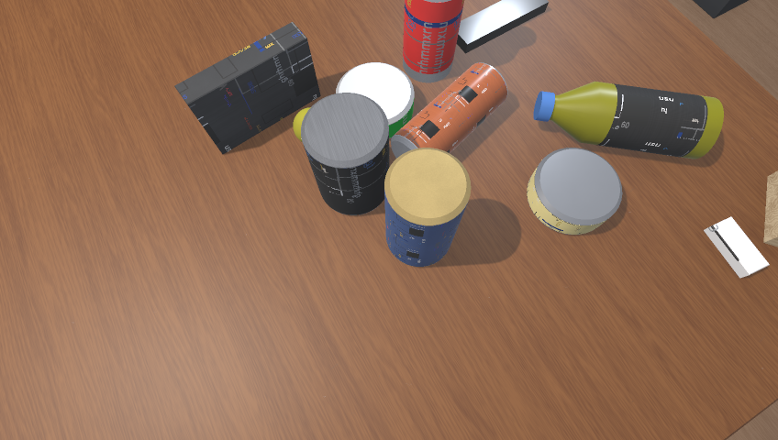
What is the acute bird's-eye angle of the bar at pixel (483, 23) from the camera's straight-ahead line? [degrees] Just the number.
58
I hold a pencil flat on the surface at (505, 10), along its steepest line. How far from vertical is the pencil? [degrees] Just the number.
90
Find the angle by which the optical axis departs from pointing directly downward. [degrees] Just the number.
22
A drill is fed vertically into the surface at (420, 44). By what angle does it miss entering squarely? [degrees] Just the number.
90
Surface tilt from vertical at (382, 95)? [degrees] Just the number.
90
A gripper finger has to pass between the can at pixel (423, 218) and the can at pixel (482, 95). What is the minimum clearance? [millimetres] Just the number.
27
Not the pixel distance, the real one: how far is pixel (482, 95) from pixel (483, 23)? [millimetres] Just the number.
138
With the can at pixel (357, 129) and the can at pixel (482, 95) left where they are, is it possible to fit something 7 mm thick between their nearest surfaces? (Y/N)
Y.
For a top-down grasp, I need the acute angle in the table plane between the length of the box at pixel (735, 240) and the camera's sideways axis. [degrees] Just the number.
66
